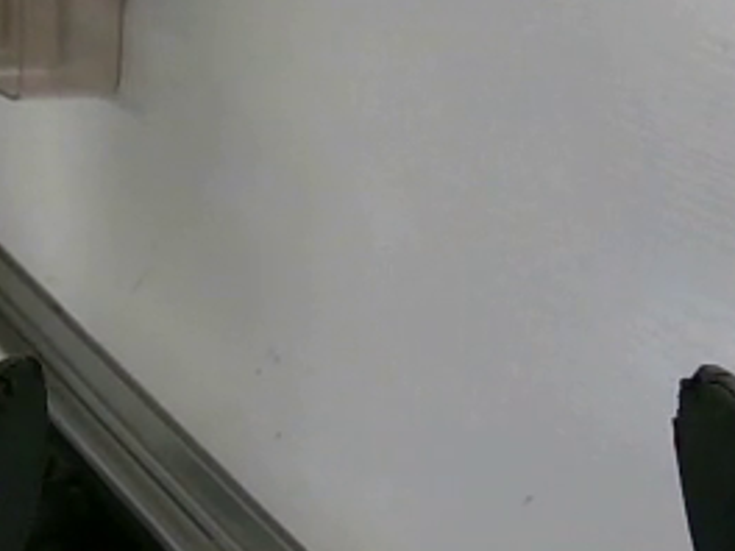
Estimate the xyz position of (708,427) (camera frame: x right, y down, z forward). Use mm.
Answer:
(42, 18, 132)

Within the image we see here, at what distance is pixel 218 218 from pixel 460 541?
20.8cm

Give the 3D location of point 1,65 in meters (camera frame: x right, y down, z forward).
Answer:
(-0.214, -0.123, 0.643)

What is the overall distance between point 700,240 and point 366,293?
17.0 cm

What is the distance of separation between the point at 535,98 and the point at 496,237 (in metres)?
0.056

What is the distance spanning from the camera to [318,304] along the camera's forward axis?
50.6 centimetres

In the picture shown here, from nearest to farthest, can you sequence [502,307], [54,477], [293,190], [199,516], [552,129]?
1. [552,129]
2. [502,307]
3. [293,190]
4. [199,516]
5. [54,477]

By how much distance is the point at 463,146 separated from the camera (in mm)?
423

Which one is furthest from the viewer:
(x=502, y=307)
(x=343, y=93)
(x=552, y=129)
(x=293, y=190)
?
(x=293, y=190)

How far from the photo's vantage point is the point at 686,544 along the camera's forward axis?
1.213 feet

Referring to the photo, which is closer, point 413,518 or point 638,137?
point 638,137

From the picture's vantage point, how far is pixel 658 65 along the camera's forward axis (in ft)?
1.156

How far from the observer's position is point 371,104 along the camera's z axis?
459 millimetres

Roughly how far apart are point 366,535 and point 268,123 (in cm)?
19.6

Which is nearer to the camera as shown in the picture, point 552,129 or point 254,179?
point 552,129

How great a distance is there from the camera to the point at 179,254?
593mm

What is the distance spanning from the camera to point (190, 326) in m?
0.595

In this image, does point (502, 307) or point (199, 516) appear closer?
point (502, 307)

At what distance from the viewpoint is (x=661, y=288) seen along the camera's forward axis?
363 mm

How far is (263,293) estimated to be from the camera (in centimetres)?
53.9

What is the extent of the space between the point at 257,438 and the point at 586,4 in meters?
0.291

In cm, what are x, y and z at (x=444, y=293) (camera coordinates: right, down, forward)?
(3.1, 0.7, 44.2)
